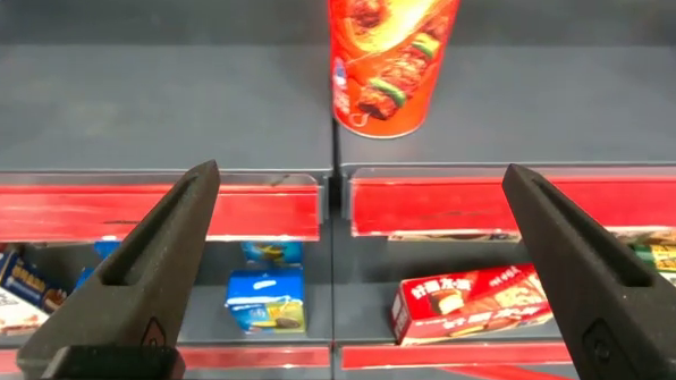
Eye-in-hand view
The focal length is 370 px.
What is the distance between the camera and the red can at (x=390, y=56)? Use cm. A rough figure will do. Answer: 21 cm
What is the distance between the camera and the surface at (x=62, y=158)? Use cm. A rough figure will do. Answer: 24 cm
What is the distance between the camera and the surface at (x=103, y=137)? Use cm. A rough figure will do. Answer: 25 cm
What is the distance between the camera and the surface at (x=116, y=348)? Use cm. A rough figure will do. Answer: 6 cm
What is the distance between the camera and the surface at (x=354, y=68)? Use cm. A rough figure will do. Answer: 22 cm
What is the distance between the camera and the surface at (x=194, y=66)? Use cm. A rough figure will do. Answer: 30 cm
